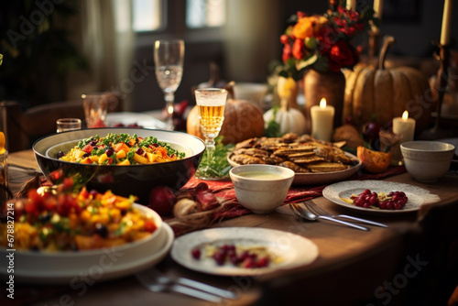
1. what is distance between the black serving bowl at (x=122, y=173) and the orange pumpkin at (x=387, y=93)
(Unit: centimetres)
About 86.5 cm
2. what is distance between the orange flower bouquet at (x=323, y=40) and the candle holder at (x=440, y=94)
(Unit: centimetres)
About 33.8 cm
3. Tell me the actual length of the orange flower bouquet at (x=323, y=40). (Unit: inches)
About 9.9 in
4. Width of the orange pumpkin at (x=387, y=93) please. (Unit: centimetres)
About 22.5 cm
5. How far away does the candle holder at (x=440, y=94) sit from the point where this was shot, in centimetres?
About 209.2 cm
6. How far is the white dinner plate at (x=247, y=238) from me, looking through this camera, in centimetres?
About 138.2 cm
